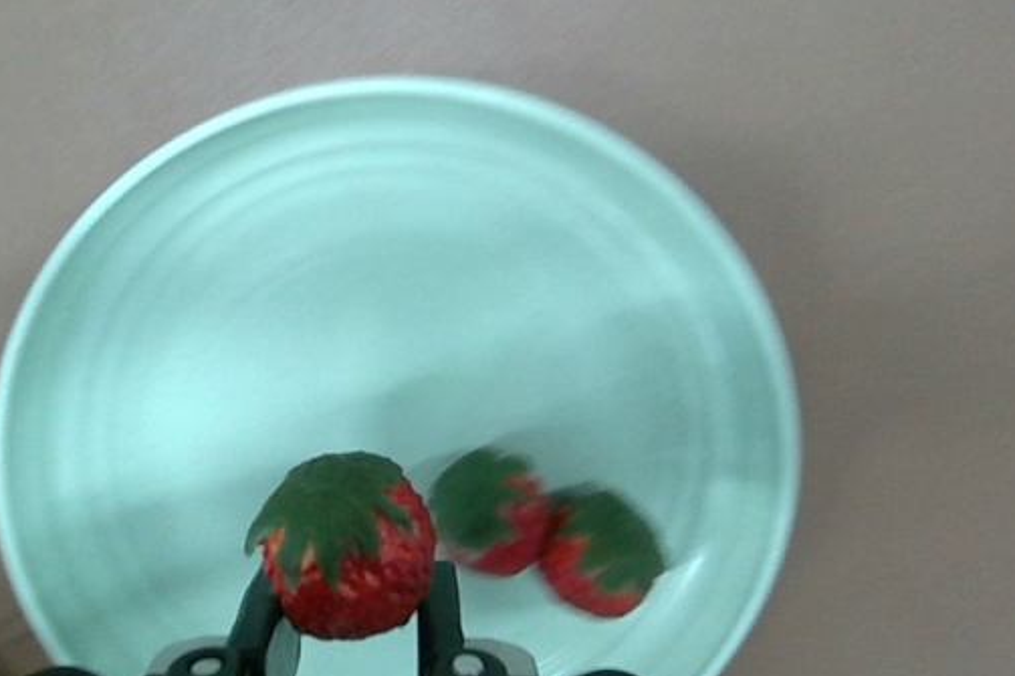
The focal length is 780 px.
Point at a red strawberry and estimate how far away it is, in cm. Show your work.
Pixel: (346, 529)
Endpoints: (297, 466), (396, 625)
Span in pixels = √((396 - 297)² + (625 - 466)²) = 187 px
True span ≈ 3.5 cm
Distance from the camera = focal length · true span / span in pixels = 780 · 3.5 / 187 = 14.6 cm
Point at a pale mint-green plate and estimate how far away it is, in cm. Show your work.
Pixel: (418, 271)
Endpoints: (0, 374), (793, 397)
Span in pixels = √((793 - 0)² + (397 - 374)²) = 793 px
True span ≈ 19.0 cm
Distance from the camera = focal length · true span / span in pixels = 780 · 19.0 / 793 = 18.7 cm
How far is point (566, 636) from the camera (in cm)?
22.3
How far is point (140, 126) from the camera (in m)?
0.197
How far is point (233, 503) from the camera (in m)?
0.215
